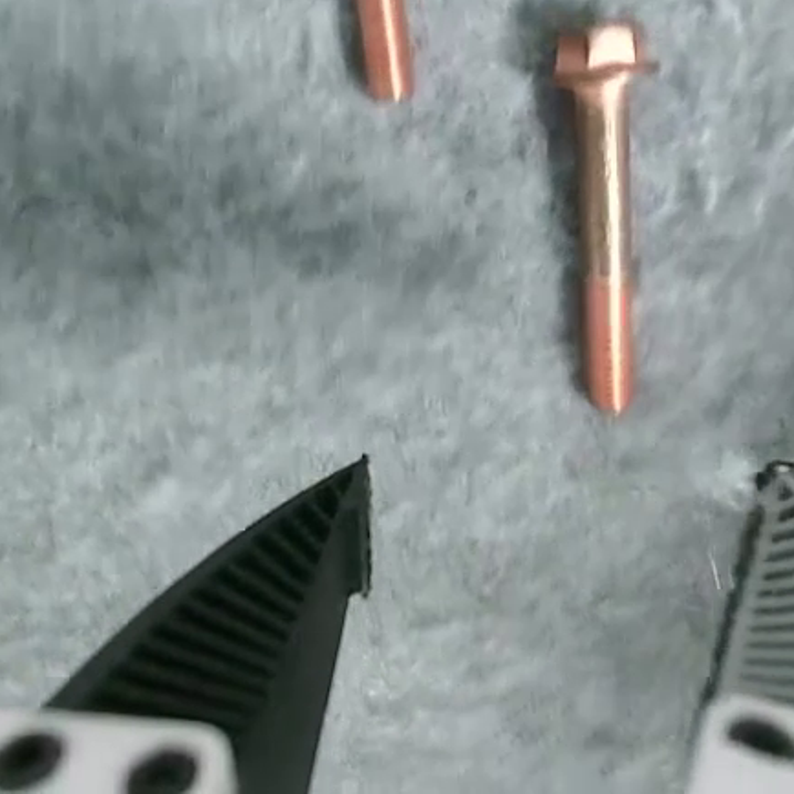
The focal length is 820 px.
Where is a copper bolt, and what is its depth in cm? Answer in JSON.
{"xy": [597, 61], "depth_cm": 13.9}
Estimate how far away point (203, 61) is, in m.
0.15
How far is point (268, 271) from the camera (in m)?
0.17
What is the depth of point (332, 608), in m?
0.11
